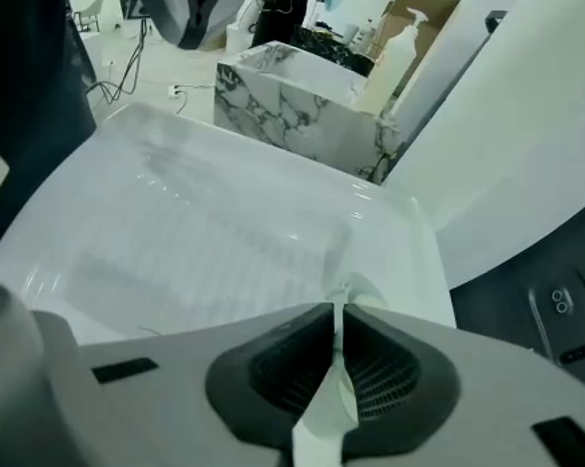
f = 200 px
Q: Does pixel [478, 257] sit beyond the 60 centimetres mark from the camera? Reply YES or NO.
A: NO
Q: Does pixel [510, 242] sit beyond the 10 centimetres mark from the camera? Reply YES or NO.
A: YES
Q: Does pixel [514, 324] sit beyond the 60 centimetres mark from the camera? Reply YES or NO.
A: NO
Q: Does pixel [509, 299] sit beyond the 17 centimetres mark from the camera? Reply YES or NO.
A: YES
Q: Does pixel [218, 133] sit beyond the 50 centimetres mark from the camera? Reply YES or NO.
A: NO
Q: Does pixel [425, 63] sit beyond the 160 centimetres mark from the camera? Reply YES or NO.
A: NO
